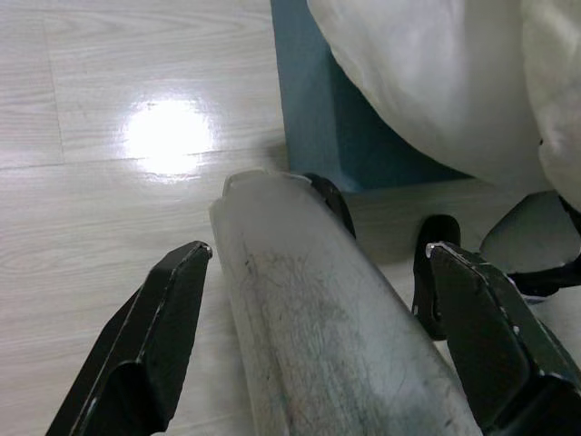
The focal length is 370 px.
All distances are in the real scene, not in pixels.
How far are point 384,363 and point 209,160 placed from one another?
1.506ft

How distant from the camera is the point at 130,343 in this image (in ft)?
0.23

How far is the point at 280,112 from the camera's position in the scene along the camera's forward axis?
546 millimetres

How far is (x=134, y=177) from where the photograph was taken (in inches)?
20.16

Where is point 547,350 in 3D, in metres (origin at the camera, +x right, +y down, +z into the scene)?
(0.047, 0.025, 0.069)

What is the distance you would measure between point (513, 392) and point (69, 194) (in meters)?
0.56

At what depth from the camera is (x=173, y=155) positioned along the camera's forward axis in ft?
1.70

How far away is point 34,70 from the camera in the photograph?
1.562ft

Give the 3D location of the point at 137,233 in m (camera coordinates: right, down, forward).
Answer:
(-0.220, 0.027, 0.518)

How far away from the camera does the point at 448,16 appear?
15.9 centimetres

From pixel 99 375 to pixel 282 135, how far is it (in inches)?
19.87

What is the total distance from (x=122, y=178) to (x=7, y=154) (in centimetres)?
14.0

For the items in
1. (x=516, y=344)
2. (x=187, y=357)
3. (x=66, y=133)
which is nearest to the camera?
(x=516, y=344)

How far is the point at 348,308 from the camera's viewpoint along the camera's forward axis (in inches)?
4.88

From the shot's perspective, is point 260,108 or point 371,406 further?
point 260,108

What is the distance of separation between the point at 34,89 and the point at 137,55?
137 mm

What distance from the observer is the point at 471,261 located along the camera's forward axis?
0.305 ft

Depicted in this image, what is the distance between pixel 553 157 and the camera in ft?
0.52

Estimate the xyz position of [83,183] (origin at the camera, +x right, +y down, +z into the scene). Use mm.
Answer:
(-287, -42, 500)

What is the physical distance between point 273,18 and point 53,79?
309 millimetres

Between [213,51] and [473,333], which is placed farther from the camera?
[213,51]

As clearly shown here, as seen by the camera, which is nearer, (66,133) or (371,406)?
(371,406)

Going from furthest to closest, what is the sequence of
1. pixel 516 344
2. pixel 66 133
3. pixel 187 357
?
pixel 66 133 → pixel 187 357 → pixel 516 344
